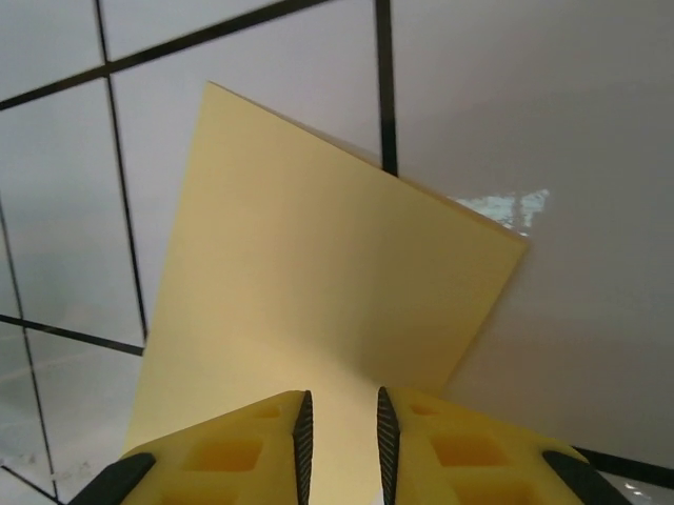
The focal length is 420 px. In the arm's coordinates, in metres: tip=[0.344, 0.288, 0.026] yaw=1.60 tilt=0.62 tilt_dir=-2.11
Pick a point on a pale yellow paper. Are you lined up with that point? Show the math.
Pale yellow paper: pixel (319, 276)
Going straight down, the gripper lands at: (374, 385)
Gap right in the picture ≈ -0.015 m
Gap up in the picture ≈ 0.027 m
Picture right, in the arm's axes = (cos(yaw), sin(yaw)) = (cos(1.60), sin(1.60)) = (-0.029, 1.000)
Picture up, in the arm's axes = (-sin(yaw), cos(yaw)) = (-1.000, -0.029)
Move = gap right · picture right + gap up · picture up = -0.015 · (-0.029, 1.000) + 0.027 · (-1.000, -0.029) = (-0.027, -0.016) m
New position = tip + move = (0.344, 0.288) + (-0.027, -0.016) = (0.317, 0.272) m
Length of the move = √((-0.027)² + (-0.016)²) = 0.031 m
Lined up (within 0.02 m)? 0.031 ≥ 0.02, so no
